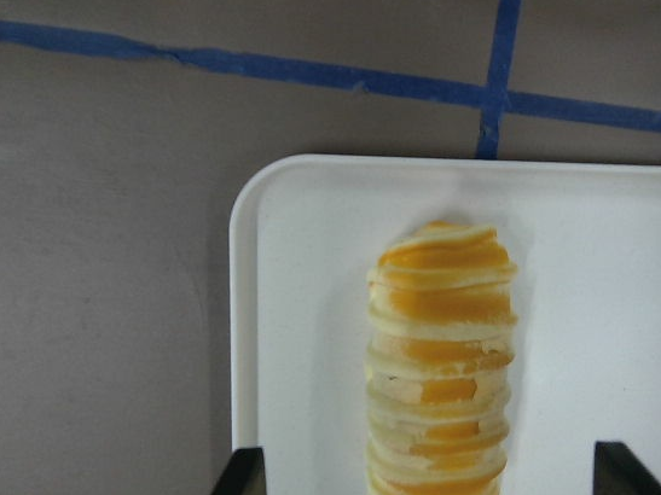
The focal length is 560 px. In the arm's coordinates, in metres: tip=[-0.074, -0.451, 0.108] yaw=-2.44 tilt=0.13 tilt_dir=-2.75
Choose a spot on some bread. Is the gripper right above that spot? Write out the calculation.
Bread: at (441, 378)
Going straight down, the gripper lands at: (392, 372)
Gap right in the image ≈ 0.019 m
Gap up in the image ≈ -0.002 m
Image right, in the arm's axes = (cos(yaw), sin(yaw)) = (cos(-2.44), sin(-2.44)) = (-0.764, -0.645)
Image up, in the arm's axes = (-sin(yaw), cos(yaw)) = (0.645, -0.764)
Move = gap right × image right + gap up × image up = 0.019 × (-0.764, -0.645) + (-0.002) × (0.645, -0.764) = (-0.016, -0.011) m
Goal = tip + move = (-0.074, -0.451) + (-0.016, -0.011) = (-0.090, -0.462) m
Length of the move = √((-0.016)² + (-0.011)²) = 0.019 m
Lined up (within 0.02 m)? 0.019 < 0.02, so yes
